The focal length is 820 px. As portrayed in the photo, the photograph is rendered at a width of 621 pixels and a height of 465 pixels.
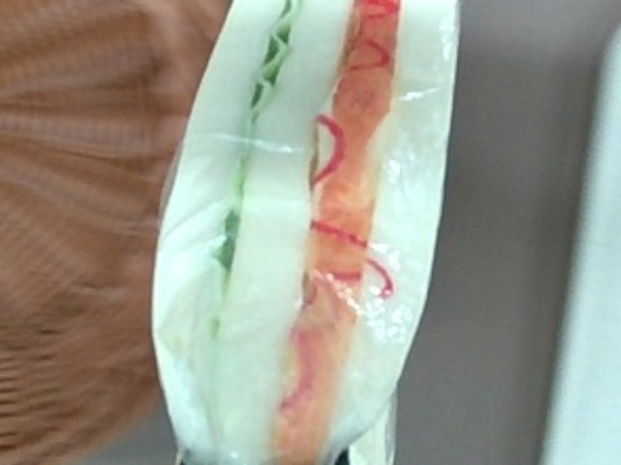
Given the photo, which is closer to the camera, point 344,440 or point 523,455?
point 344,440

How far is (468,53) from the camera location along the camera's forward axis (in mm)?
302

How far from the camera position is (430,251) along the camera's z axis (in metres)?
0.13

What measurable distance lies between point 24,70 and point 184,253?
0.664ft

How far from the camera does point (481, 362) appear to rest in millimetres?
349

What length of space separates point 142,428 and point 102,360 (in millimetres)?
63

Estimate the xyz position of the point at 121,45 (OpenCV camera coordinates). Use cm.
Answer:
(-6.9, -6.9, 29.7)

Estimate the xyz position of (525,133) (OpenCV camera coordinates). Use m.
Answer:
(0.083, -0.038, 0.312)

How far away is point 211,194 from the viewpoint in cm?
13.6

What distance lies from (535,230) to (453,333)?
5.6cm

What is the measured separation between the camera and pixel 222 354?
12.9 centimetres

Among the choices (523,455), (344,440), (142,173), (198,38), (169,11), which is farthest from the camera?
(523,455)

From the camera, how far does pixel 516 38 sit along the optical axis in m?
0.30

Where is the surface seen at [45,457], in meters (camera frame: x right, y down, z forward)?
(-0.100, 0.085, 0.319)

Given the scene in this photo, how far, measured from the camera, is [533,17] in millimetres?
296

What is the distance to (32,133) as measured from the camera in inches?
12.37

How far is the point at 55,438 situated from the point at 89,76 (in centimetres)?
13.7

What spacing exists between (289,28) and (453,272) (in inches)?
7.94

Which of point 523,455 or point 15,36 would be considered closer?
point 15,36

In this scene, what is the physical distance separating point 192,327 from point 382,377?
31mm

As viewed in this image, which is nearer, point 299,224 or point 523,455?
point 299,224

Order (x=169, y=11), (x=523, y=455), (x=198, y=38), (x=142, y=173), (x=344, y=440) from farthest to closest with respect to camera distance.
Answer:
(x=523, y=455) → (x=142, y=173) → (x=169, y=11) → (x=198, y=38) → (x=344, y=440)

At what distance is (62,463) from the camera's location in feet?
1.03
